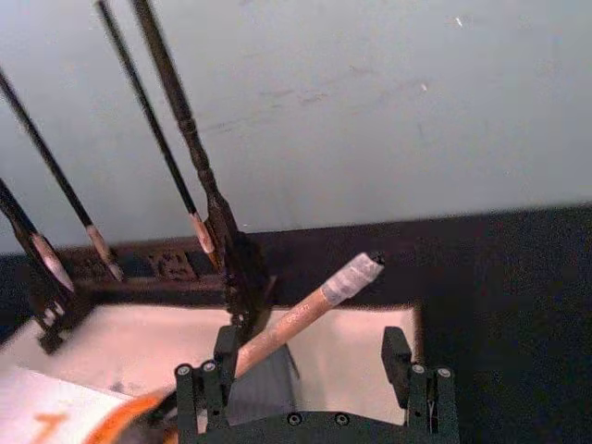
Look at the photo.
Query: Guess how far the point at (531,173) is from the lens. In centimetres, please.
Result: 38.5 centimetres.
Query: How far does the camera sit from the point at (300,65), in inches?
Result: Looks like 15.3 inches.
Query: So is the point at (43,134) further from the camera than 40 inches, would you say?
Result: No
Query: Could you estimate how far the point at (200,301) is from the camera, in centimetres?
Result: It's 41.0 centimetres away.
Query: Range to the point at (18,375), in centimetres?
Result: About 39.2 centimetres.
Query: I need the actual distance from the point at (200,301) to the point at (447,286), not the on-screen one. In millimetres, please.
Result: Approximately 260 millimetres.
